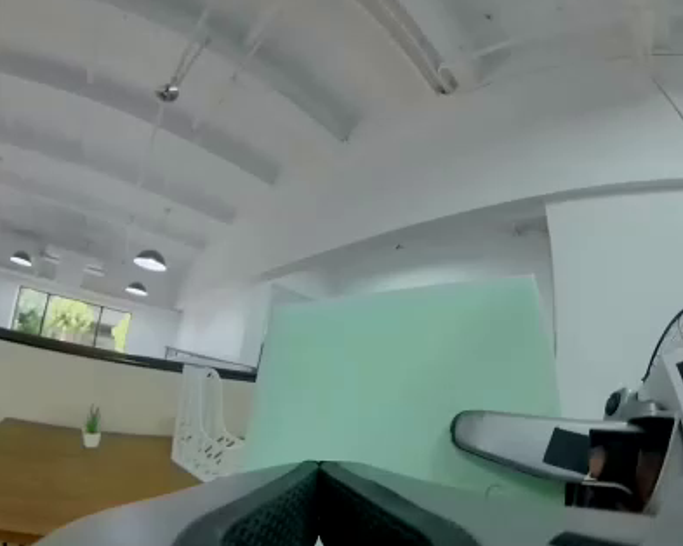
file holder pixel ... [209, 430]
